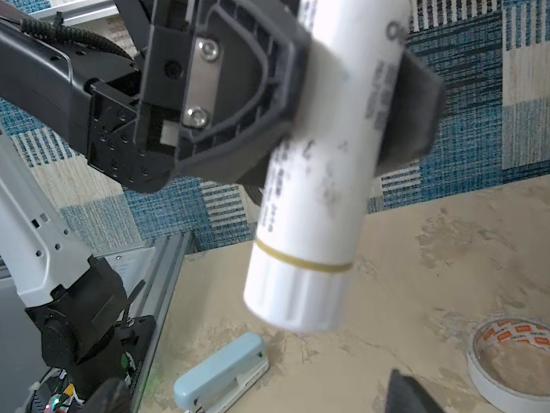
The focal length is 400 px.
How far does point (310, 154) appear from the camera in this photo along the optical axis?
8.5 cm

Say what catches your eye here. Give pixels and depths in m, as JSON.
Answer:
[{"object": "glue stick", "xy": [337, 103], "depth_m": 0.082}, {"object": "tape roll", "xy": [526, 380], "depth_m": 0.378}]

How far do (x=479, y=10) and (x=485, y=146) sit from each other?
0.693ft

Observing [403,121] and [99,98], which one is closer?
[403,121]

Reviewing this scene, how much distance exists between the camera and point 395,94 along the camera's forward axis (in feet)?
0.30

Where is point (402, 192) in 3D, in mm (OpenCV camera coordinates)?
(228, -26, 729)

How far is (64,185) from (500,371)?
700 millimetres

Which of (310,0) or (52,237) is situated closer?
(310,0)

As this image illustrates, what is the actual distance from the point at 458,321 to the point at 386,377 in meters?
0.10

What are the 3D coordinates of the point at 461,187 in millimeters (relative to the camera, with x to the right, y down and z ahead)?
(333, -35, 728)

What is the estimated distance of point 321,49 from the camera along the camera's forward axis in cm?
8.1

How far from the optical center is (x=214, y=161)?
12.0 cm

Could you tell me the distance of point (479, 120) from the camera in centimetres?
67.7

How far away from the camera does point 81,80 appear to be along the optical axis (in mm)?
249

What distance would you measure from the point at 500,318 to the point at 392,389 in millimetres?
375

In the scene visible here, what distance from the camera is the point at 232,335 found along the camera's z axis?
506 millimetres

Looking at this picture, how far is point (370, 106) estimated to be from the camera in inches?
3.29
